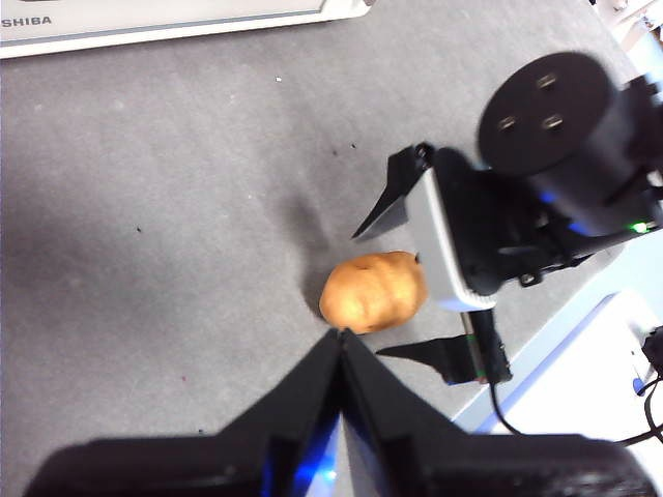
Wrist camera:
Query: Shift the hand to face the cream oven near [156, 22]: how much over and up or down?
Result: Slide 14.0 centimeters left and 10.7 centimeters up.
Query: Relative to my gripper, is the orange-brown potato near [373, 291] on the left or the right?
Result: From what I can see, right.
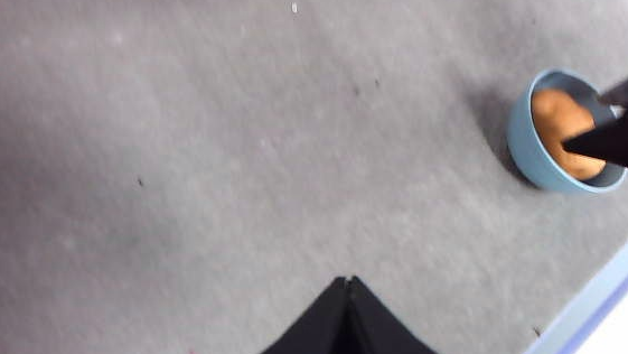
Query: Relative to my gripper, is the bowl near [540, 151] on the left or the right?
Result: From what I can see, right.
